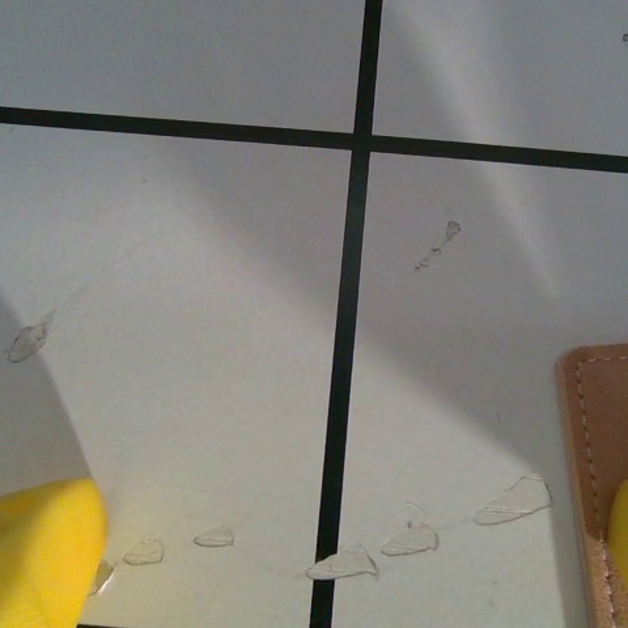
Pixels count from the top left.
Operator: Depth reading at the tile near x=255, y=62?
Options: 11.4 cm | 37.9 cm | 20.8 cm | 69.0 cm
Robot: 11.4 cm
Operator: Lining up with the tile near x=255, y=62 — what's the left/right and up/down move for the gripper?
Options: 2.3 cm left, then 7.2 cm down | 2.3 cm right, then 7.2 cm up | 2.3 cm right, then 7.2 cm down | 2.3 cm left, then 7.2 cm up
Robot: 2.3 cm left, then 7.2 cm up
